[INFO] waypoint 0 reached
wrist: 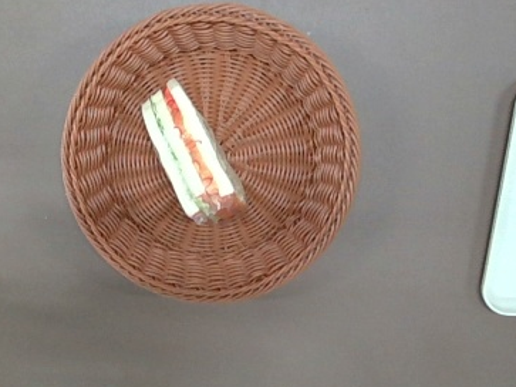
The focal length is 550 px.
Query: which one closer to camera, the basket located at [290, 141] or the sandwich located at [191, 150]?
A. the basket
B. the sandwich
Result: B
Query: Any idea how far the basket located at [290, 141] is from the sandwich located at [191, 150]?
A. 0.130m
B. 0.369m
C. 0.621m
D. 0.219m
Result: A
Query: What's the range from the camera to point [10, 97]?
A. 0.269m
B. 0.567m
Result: B
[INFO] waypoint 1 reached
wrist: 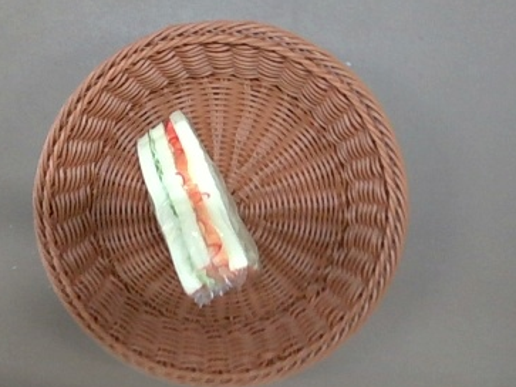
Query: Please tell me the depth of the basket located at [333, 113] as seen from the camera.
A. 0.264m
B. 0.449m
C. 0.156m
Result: B
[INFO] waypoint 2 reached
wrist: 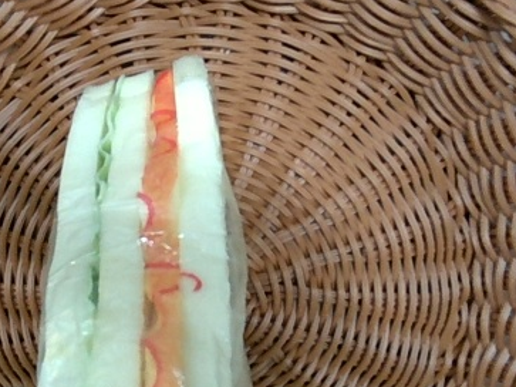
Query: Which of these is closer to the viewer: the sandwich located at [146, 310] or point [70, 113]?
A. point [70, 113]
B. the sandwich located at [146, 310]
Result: B
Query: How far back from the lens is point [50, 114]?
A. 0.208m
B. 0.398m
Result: A
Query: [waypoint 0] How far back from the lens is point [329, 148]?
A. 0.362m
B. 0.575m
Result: B
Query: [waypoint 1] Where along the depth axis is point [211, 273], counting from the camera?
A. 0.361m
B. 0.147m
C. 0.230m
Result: A
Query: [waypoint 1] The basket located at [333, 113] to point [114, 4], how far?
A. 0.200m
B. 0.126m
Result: A
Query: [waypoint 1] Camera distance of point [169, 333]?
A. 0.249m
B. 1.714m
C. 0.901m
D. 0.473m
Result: D
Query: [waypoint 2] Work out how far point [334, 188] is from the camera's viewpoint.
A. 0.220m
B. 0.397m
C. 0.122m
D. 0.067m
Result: A
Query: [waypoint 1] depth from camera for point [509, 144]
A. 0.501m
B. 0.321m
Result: A
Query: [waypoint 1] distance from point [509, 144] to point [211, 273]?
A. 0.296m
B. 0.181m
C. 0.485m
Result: A
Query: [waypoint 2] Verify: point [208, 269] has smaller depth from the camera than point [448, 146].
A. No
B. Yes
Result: B
